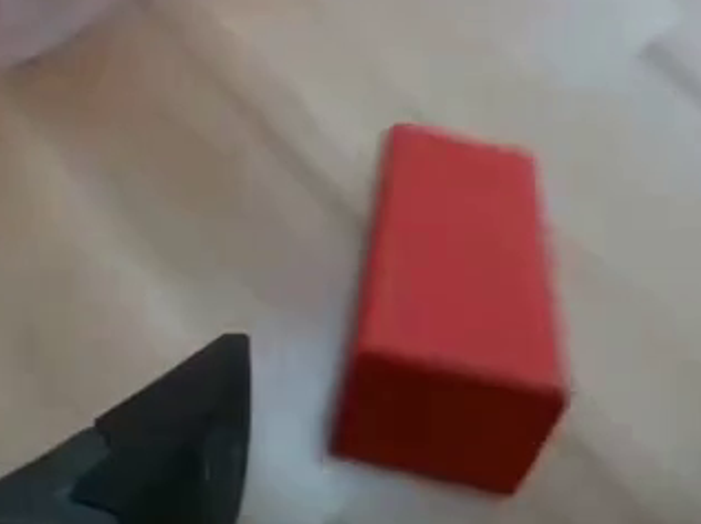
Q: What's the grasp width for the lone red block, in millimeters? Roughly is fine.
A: 30 mm
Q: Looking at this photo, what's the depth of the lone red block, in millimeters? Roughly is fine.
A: 105 mm
